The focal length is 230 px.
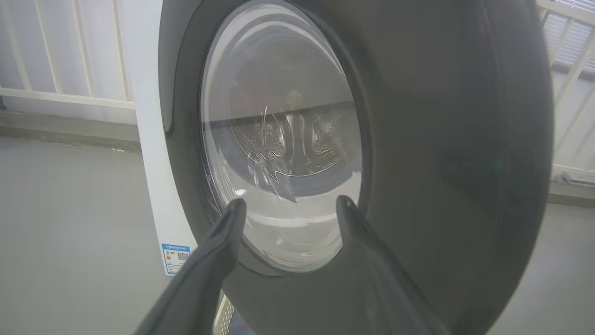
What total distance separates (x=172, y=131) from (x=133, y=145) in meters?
1.138

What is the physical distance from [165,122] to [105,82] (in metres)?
1.222

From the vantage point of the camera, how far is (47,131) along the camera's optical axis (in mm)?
1202

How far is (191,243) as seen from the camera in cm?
54.3

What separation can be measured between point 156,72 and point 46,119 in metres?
1.626

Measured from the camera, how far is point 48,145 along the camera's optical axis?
1.194 m

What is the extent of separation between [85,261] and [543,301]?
1.451 metres

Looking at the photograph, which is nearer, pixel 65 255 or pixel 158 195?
pixel 158 195

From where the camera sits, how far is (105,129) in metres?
1.319

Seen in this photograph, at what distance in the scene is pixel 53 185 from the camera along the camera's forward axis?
90.3cm

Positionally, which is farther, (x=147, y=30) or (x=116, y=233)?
(x=116, y=233)

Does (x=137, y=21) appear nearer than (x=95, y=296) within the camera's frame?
Yes

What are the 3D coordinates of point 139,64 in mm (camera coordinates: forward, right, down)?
(367, -265, -192)

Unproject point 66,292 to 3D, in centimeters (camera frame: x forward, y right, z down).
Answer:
(53.5, -58.1, 28.2)

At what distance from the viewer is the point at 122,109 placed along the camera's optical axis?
1354 mm

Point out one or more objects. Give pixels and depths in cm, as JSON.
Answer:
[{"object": "white railing", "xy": [69, 99], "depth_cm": 120.6}]

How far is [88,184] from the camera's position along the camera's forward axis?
0.945 meters

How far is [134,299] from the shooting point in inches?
21.63
